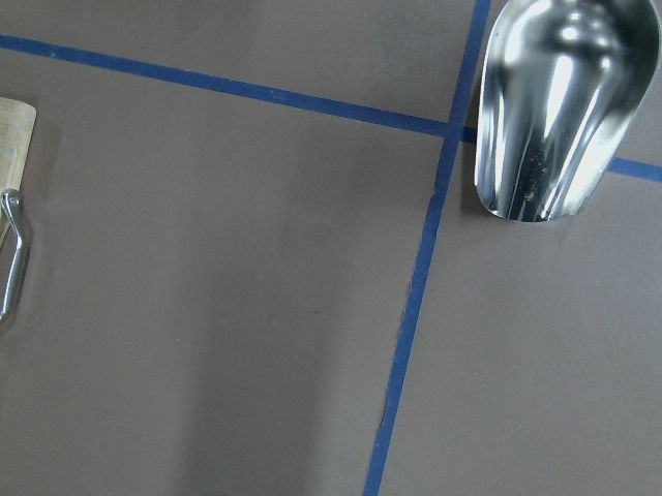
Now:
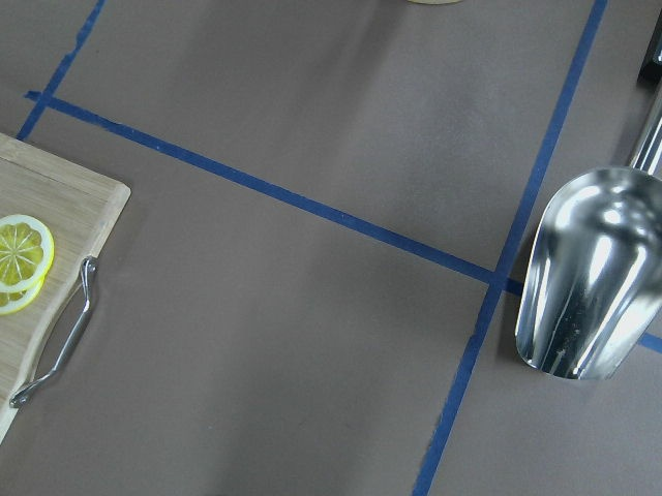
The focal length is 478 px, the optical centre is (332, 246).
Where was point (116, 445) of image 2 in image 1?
[89, 374]
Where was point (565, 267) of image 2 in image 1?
[521, 102]
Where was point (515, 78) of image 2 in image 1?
out of view
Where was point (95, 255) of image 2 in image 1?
[16, 187]
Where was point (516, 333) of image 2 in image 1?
[476, 185]
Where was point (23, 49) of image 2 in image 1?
out of view
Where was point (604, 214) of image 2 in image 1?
[560, 30]
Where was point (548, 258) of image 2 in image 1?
[501, 97]
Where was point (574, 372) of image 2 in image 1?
[542, 215]
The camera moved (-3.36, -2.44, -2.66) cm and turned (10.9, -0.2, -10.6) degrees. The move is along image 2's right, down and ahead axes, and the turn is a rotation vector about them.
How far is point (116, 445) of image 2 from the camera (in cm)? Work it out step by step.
In image 1: (89, 374)
Lens distortion: small
Without the rotation = (89, 374) rotated by (-10.9, 0.2, 10.6) degrees = (47, 426)
Disparity in x = 47 - 116 = -69 px
Pixels from centre = 47 - 332 = -285 px
Depth = (focal length · move right - pixels from centre · move ahead) / disparity = (478 · (-3.36) - (-285) · (-2.66)) / (-69) = (-1606.08 - 758.1) / (-69) = -2364.18 / (-69) = 34.3 cm
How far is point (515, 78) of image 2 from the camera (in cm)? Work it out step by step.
In image 1: out of view, so can't triangulate
Estimated depth ≈ 38.7 cm
